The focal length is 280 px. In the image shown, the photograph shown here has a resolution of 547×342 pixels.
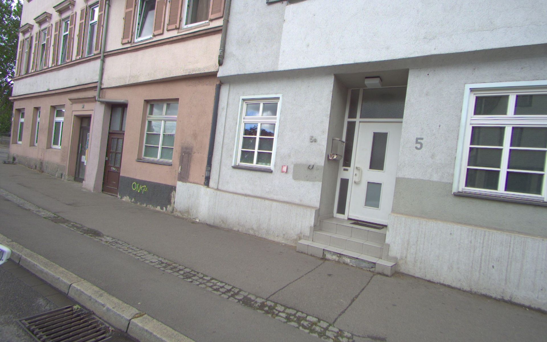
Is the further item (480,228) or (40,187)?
(40,187)

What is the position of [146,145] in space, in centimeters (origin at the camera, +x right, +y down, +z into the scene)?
(-399, -98, 876)

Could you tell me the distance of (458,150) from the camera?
445 centimetres

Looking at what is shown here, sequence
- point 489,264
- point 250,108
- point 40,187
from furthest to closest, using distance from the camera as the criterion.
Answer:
point 40,187
point 250,108
point 489,264

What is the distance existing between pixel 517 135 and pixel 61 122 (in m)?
15.3

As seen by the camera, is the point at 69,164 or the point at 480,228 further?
the point at 69,164

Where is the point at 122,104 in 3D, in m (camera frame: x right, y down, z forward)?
(-5.08, -2.39, 9.40)

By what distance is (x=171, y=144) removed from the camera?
8.18 meters

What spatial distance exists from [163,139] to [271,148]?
12.0 ft

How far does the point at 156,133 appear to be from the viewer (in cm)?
857

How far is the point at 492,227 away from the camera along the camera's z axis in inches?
165

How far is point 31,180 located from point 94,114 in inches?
132

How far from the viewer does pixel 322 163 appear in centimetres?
564

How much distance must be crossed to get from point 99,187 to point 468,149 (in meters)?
10.7

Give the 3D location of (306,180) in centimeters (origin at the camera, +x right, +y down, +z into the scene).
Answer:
(66, 4, 579)

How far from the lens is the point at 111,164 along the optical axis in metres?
9.97

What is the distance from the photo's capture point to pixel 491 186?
426cm

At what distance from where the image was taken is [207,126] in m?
7.25

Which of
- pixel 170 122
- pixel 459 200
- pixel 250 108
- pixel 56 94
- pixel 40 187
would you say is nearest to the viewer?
pixel 459 200

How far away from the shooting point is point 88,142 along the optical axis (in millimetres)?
10304

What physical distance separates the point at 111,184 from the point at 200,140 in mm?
4625

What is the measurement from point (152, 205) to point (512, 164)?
8.22m

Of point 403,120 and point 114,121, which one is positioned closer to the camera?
point 403,120
